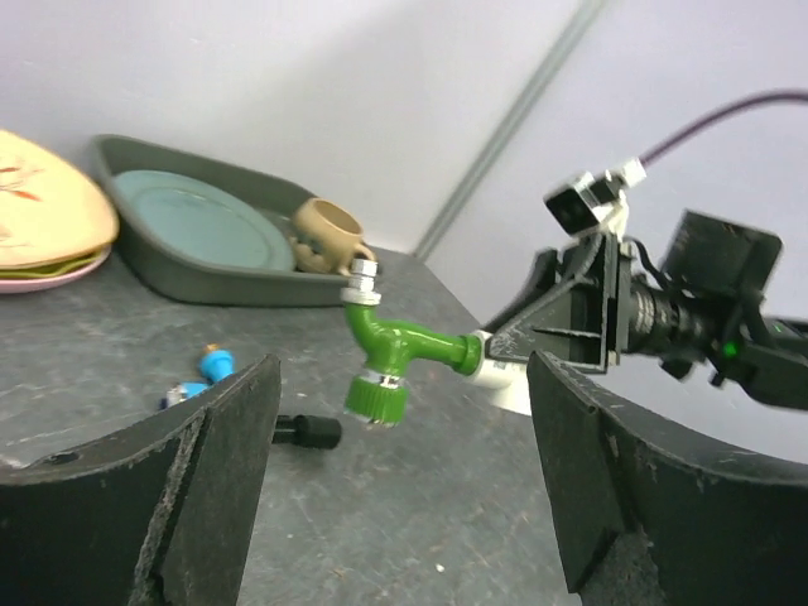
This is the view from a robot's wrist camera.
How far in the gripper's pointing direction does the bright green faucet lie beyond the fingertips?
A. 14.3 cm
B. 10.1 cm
B
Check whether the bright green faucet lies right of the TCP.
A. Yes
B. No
B
